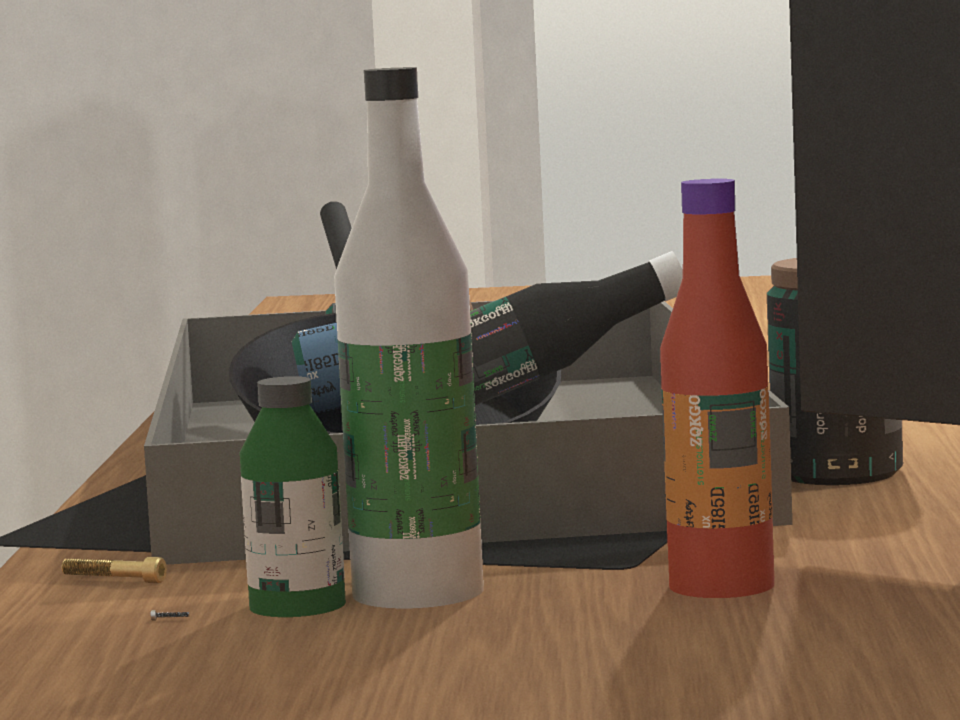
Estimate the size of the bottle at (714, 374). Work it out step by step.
True span ≈ 23.4 cm
Opposite edges: (707, 179), (722, 597)
Span in pixels = √((722 − 707)² + (597 − 179)²) = 418 px
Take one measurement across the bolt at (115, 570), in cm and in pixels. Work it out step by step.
True span ≈ 6.6 cm
Opposite edges: (62, 570), (166, 570)
Span in pixels = 166 − 62 = 104 px
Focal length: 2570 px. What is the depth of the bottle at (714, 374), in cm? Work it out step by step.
Distance = focal length × true span / span in pixels = 2570 × 23.4 / 418 = 143.9 cm
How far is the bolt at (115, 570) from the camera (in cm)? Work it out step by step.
Distance = focal length × true span / span in pixels = 2570 × 6.6 / 104 = 163.1 cm
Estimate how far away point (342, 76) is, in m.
5.94
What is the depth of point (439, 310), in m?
1.43
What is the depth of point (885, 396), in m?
1.54
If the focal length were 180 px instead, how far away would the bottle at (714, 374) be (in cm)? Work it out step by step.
Distance = focal length × true span / span in pixels = 180 × 23.4 / 418 = 10.1 cm
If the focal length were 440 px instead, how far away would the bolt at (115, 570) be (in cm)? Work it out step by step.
Distance = focal length × true span / span in pixels = 440 × 6.6 / 104 = 27.9 cm
